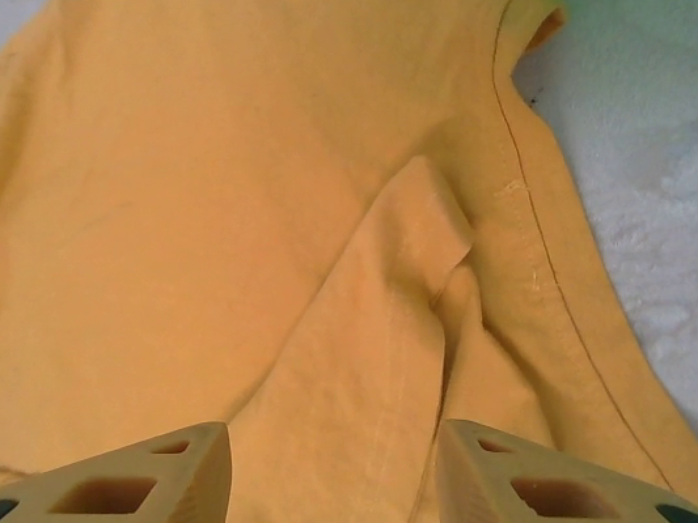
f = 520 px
The camera depth at the shirt at pixel (242, 211) is 25.0 cm.
The camera sees the point at (151, 377) at a depth of 28.0 cm.
From the viewpoint of this photo, the point at (643, 262) is 17.6 cm away.
Relative to the camera, the point at (263, 353) sits at a depth of 24.7 cm.
Measured from the camera, the point at (214, 207) sits behind the point at (692, 233) by 8.8 cm.
In camera coordinates, the point at (396, 168) has a depth of 21.5 cm.
